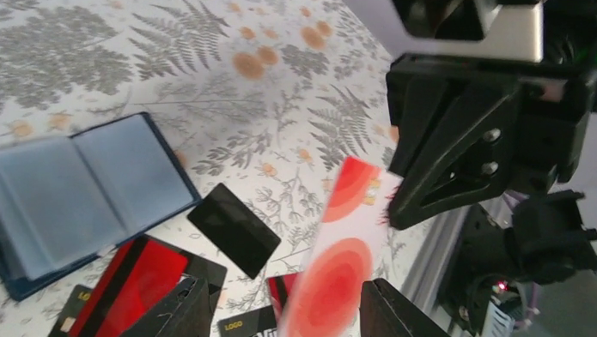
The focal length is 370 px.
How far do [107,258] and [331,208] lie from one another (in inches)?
8.66

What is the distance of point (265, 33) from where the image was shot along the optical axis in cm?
50.2

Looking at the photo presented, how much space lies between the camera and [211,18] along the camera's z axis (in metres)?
0.459

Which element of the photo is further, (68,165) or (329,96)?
(329,96)

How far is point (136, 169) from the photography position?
311mm

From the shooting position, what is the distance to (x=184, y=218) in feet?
1.081

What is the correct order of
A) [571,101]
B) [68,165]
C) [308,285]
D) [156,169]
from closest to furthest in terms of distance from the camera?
[308,285]
[571,101]
[68,165]
[156,169]

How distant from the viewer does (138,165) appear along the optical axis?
1.027ft

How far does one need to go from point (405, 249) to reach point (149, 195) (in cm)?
31.2

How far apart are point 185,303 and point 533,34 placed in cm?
19.0

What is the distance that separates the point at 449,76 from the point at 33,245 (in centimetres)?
28.0

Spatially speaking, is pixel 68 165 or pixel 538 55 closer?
pixel 538 55

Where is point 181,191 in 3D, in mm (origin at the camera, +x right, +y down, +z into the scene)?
(-104, 21, 324)

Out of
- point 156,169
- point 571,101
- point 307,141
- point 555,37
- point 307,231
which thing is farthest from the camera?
point 307,141

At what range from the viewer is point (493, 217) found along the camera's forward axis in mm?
585

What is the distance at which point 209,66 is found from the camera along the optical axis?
0.422 m

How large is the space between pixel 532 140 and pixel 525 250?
28.1cm

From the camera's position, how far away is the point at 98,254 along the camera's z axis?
10.70 inches

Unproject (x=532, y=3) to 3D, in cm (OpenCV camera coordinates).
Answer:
(10.0, -7.1, 16.3)

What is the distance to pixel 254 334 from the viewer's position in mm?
318

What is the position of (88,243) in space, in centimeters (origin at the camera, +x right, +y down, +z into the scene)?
(-15.4, 5.6, 26.5)

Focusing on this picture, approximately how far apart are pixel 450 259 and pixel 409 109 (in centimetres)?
35.4

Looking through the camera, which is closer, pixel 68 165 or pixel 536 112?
pixel 536 112
